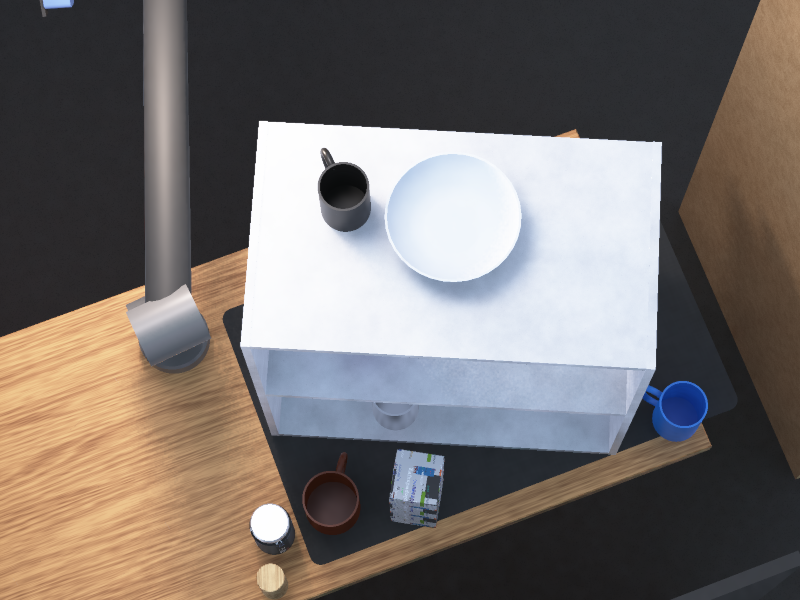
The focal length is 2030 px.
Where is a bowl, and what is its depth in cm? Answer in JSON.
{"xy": [453, 216], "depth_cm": 261.7}
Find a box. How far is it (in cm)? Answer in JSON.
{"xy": [416, 488], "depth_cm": 288.0}
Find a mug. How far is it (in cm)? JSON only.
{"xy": [343, 194], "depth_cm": 262.7}
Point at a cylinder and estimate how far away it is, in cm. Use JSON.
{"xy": [272, 581], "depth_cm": 296.2}
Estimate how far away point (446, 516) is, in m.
3.072
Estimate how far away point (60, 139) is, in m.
4.052
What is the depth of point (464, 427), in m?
3.096
